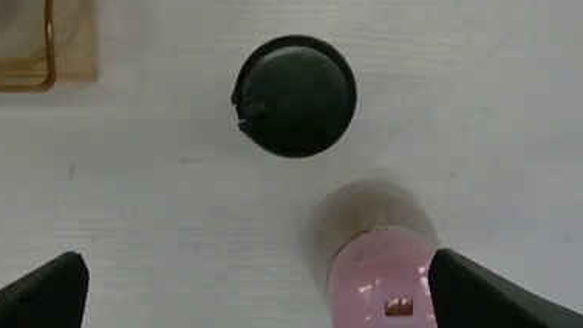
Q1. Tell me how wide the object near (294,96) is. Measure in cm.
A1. 4.1 centimeters

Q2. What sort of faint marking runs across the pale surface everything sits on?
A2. Fine, grain-like lines

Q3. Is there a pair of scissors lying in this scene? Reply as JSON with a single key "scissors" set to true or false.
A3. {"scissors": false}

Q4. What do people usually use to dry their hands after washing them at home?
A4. A towel

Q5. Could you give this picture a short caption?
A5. Dark disc and shiny pink object on a pale surface

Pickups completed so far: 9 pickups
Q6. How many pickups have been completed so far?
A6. 9 pickups

